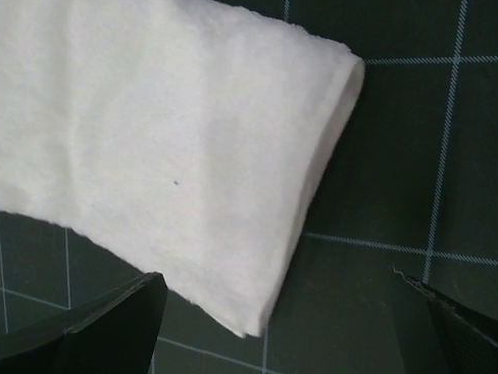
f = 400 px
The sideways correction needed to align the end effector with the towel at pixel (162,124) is 3.1 in to the left.
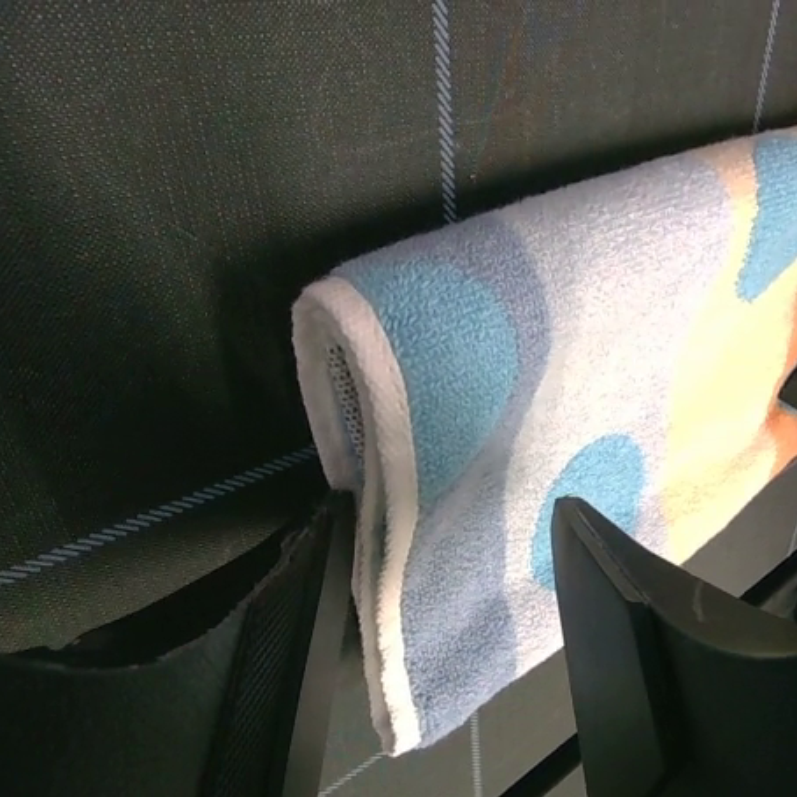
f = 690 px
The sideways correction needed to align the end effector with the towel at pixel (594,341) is 1.2 in to the right.
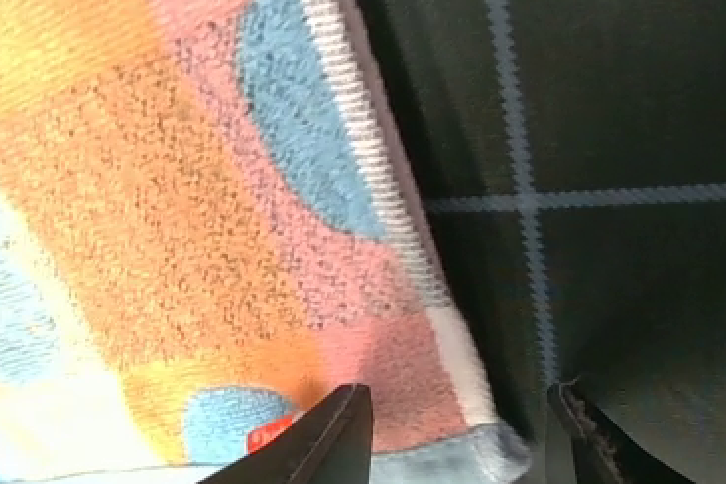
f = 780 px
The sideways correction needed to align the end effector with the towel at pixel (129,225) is 2.6 in to the left.
